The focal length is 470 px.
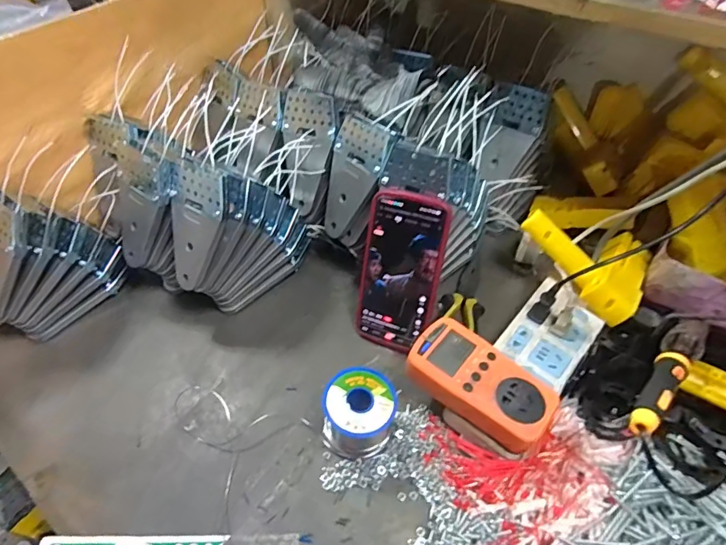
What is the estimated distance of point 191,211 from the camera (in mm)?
468

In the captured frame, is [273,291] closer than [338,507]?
No

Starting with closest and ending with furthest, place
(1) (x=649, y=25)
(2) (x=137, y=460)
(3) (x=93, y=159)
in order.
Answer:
(1) (x=649, y=25), (2) (x=137, y=460), (3) (x=93, y=159)

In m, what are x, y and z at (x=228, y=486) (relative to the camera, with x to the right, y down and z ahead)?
(-0.126, 0.199, 0.432)

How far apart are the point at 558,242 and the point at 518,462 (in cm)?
23.6

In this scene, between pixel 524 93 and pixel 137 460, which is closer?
pixel 137 460

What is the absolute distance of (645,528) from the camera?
406 mm

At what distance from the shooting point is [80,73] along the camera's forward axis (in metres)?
0.478

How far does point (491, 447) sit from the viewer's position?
424 millimetres

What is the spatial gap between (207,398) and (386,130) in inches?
13.17

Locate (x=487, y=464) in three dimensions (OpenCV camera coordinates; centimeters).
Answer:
(11.1, 17.3, 43.2)

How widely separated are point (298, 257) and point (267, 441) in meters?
0.224

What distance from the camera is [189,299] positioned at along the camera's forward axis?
1.877 ft

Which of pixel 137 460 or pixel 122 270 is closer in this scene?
pixel 137 460

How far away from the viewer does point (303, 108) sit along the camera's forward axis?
526 mm

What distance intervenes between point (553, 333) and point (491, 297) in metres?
0.092

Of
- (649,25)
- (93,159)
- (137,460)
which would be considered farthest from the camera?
(93,159)

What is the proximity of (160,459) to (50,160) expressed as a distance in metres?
0.335

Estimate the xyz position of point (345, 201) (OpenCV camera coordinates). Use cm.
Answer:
(-2.1, -7.9, 52.9)

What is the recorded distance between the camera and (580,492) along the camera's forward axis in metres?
0.419

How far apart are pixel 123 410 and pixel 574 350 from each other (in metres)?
0.469

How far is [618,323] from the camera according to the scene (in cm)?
51.8

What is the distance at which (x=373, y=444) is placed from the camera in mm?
453
